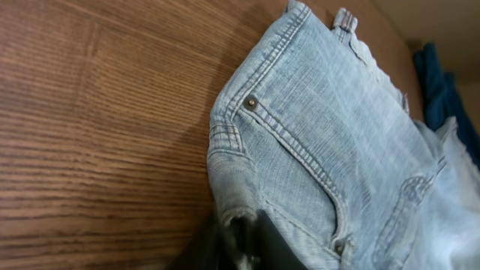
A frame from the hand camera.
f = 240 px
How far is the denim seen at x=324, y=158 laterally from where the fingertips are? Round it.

0.06 meters right

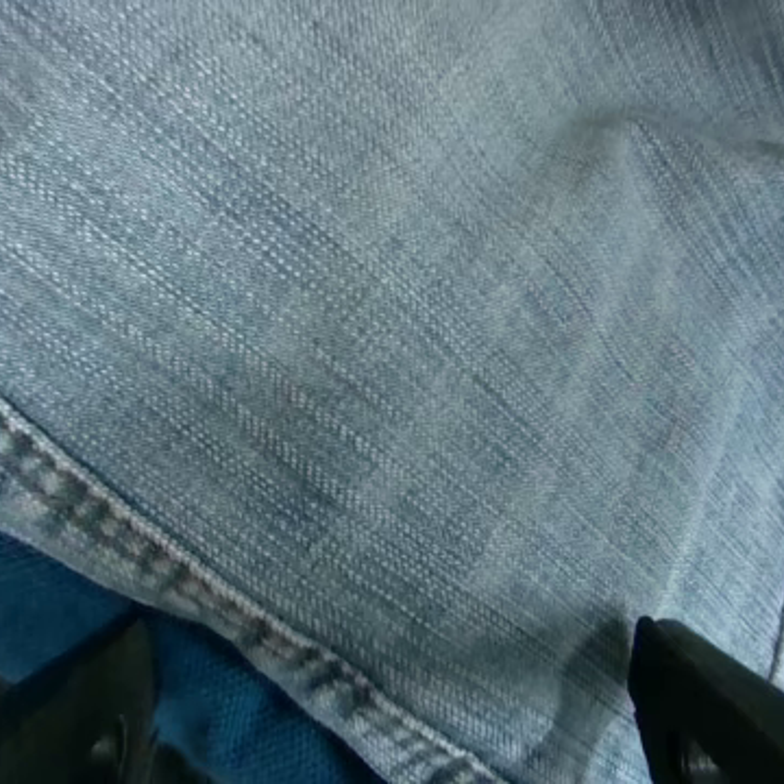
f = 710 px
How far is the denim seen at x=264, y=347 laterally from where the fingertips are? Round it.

0.02 meters left

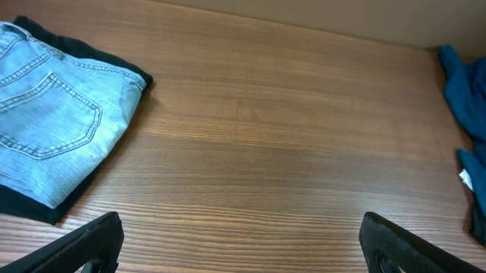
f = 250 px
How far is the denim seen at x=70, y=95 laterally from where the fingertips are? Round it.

0.28 meters left

